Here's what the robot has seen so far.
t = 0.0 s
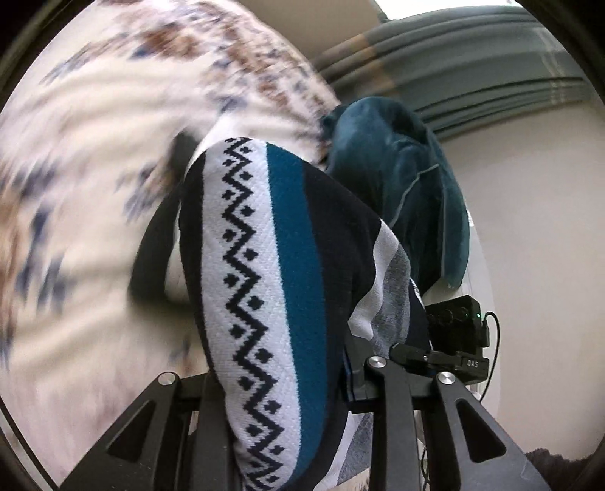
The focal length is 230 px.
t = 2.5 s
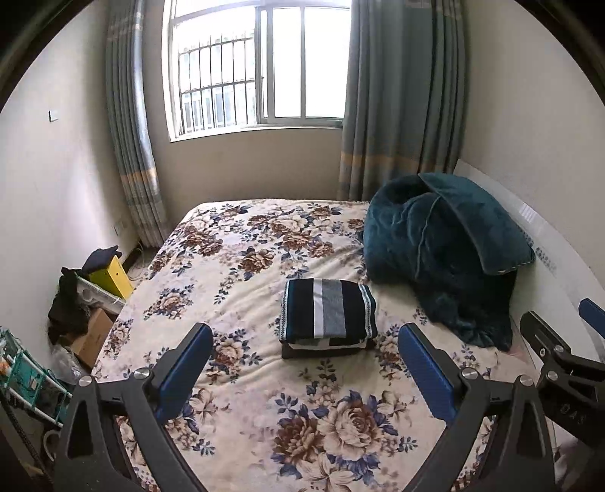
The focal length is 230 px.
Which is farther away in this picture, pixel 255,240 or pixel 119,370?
pixel 255,240
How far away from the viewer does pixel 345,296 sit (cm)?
79.8
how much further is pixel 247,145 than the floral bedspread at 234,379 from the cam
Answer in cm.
88.6
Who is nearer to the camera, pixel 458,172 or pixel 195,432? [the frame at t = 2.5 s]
pixel 195,432
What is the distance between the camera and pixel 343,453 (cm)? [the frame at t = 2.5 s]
49.4
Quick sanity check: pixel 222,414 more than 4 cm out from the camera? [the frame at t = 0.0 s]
Yes.
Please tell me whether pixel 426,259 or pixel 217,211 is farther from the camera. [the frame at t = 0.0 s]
pixel 426,259
